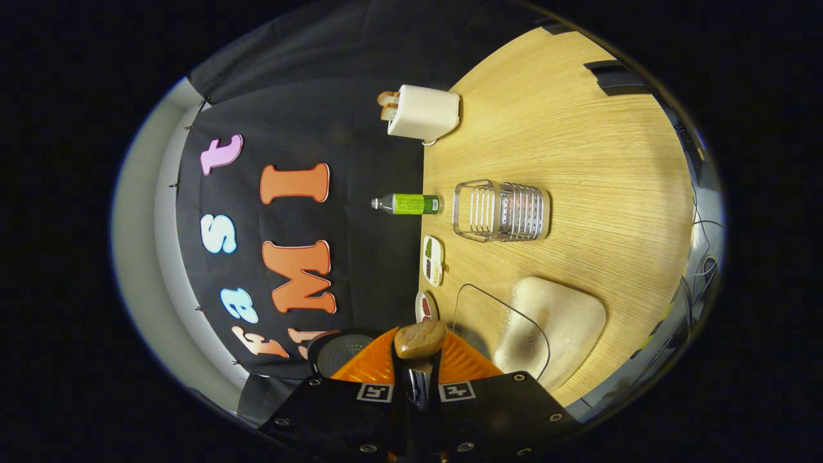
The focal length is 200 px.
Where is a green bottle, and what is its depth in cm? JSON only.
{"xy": [413, 204], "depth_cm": 55.0}
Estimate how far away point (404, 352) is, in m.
0.090
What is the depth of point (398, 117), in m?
0.372
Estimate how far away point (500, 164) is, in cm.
32.7
